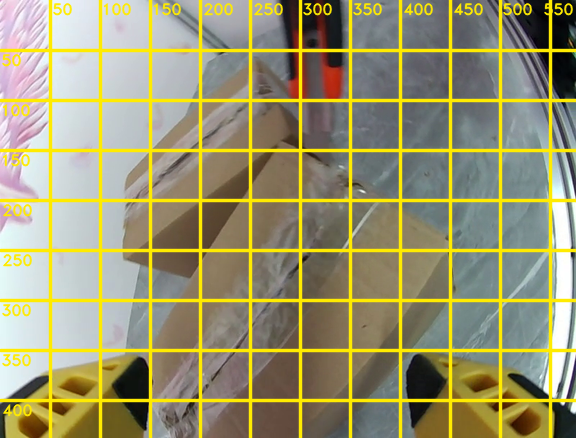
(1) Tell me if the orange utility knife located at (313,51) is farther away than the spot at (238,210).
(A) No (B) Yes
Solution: (A) No
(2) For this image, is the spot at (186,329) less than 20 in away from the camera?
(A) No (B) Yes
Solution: (B) Yes
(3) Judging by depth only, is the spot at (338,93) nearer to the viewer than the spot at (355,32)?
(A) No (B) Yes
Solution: (B) Yes
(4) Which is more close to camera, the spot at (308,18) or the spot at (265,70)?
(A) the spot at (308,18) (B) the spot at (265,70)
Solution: (A) the spot at (308,18)
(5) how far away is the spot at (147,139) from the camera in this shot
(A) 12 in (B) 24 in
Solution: (B) 24 in
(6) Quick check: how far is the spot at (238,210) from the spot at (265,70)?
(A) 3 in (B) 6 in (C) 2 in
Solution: (B) 6 in
